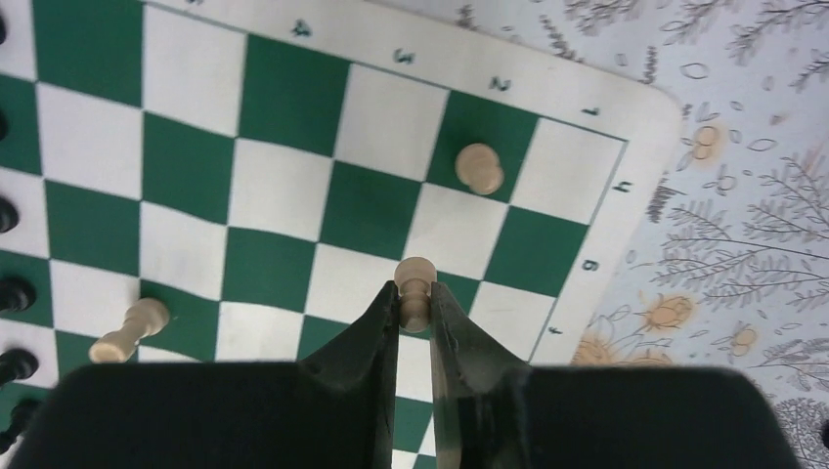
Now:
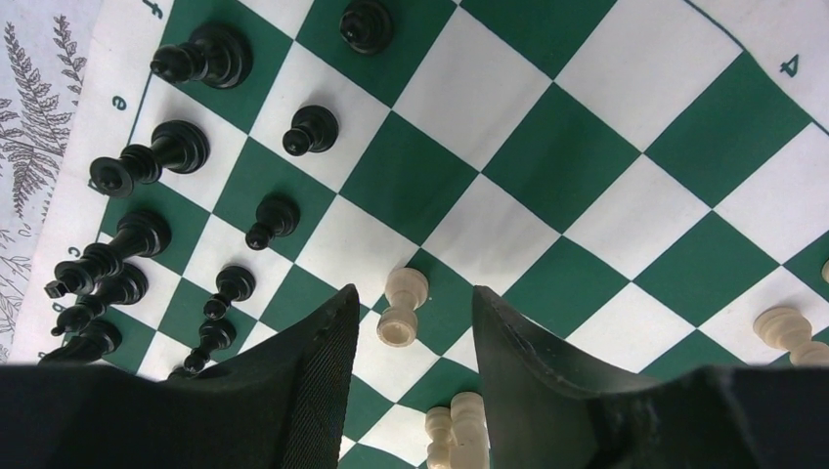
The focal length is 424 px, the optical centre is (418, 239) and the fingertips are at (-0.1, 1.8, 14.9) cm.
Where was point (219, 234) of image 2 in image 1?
out of view
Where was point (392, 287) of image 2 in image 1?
[126, 319]
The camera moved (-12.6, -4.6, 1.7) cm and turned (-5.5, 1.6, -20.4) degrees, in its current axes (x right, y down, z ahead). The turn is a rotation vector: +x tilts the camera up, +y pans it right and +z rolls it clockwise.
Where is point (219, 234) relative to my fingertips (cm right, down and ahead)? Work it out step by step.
In image 1: out of view, so can't triangulate
Estimated depth ≈ 16.8 cm
Right of the camera = (x − centre x) × depth ÷ focal length = (219 − 418) × 16.8 ÷ 424 = -7.9 cm
Down from the camera = (y − centre y) × depth ÷ focal length = (234 − 239) × 16.8 ÷ 424 = -0.2 cm
From the fingertips = (right, down, depth) − fingertips = (-7.9, -0.2, 16.8) − (-0.1, 1.8, 14.9) = (-7.8, -2.0, 1.9) cm
Is that point where the fingertips would close? no
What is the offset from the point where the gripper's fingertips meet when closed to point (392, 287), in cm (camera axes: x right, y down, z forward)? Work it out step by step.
In image 1: (126, 319)
Lens distortion: small
Corrected for the turn = (126, 319) rotated by (5.5, -1.6, 20.4) degrees = (106, 169)
Disparity in x = 106 − 392 = -286 px
Pixels from centre = 106 − 418 = -312 px
Depth = (focal length × move right − pixels from centre × move ahead) ÷ disparity = (424 × (-12.6) − (-312) × 1.7) ÷ (-286) = (-5342.4 − (-530.4)) ÷ (-286) = -4812 ÷ (-286) = 16.8 cm
Right of the camera = (x − centre x) × depth ÷ focal length = (392 − 418) × 16.8 ÷ 424 = -1.0 cm
Down from the camera = (y − centre y) × depth ÷ focal length = (287 − 239) × 16.8 ÷ 424 = 1.9 cm
From the fingertips = (right, down, depth) − fingertips = (-1.0, 1.9, 16.8) − (-0.1, 1.8, 14.9) = (-0.9, 0.1, 1.9) cm
Is that point where the fingertips would close? maybe
